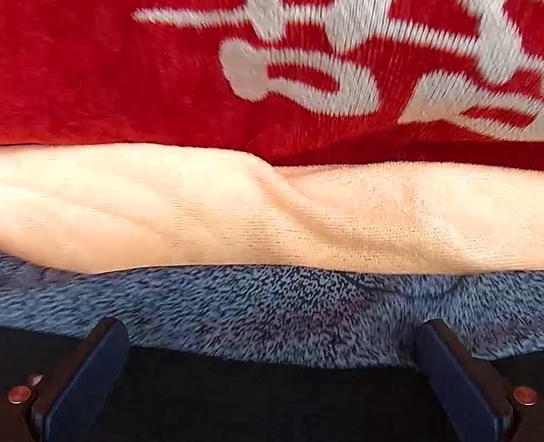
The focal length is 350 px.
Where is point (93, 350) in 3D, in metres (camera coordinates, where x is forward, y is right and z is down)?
(0.096, -0.058, 0.042)

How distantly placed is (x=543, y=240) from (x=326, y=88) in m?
0.100

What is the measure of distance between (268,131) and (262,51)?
0.104ft

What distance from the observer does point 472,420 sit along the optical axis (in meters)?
0.073

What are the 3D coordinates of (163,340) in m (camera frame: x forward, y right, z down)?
(0.132, -0.045, 0.049)

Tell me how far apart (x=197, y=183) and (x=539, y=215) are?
0.433 feet

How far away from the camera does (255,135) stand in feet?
0.379

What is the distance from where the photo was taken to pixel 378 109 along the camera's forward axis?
94mm

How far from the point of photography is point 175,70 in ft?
0.310

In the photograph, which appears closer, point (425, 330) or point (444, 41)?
point (444, 41)

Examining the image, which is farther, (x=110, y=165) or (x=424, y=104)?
(x=110, y=165)

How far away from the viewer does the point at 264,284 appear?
13.4 cm

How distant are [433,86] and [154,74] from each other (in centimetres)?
8.2

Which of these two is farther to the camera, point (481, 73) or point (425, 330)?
point (425, 330)

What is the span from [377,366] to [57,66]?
0.521ft

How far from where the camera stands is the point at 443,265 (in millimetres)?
111

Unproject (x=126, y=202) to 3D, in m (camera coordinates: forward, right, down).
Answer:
(0.131, -0.059, -0.007)

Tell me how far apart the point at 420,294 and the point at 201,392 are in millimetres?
94

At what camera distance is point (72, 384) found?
7.7 centimetres

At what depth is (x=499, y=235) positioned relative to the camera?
4.17 inches

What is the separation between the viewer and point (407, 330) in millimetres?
122
